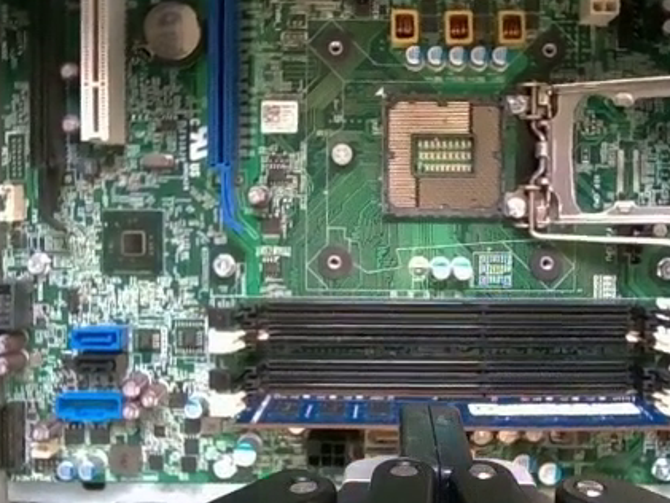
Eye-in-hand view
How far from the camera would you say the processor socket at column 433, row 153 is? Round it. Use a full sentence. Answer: The depth at the processor socket at column 433, row 153 is 22 cm.
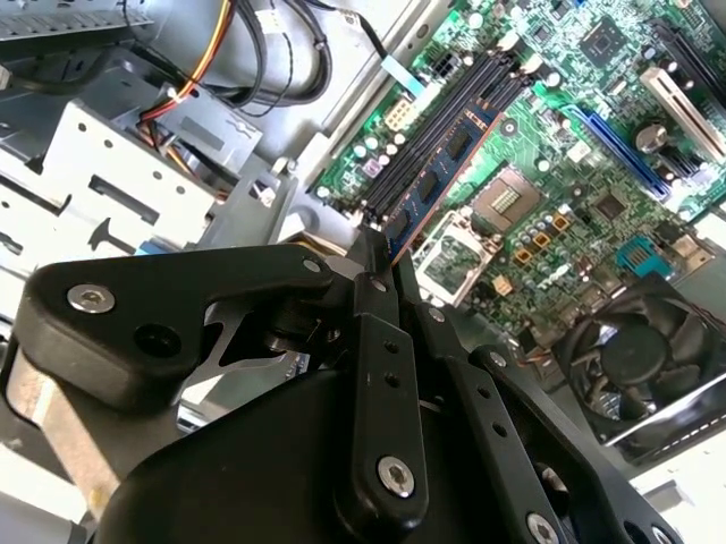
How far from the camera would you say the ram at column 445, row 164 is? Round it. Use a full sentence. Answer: The depth at the ram at column 445, row 164 is 14 cm.
